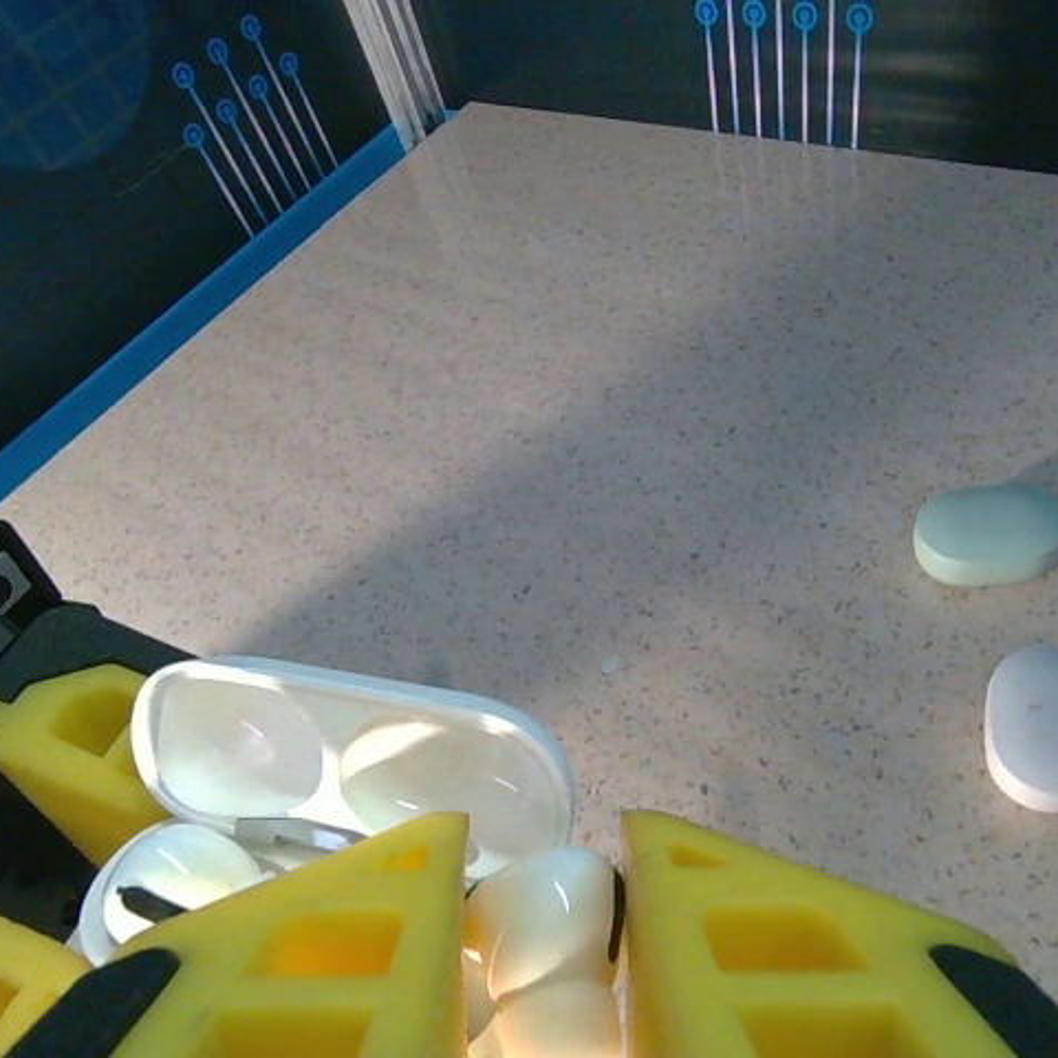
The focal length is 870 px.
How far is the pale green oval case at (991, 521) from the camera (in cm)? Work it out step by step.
Physical size ≈ 4.4 cm
Edge pixels: (991, 486), (991, 585)
Apparent size = 585 - 486 = 99 px
Distance = focal length * physical size / apparent size = 870 * 4.4 / 99 = 38.7 cm
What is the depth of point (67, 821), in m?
0.12
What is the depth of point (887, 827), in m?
0.33
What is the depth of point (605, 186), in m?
0.65
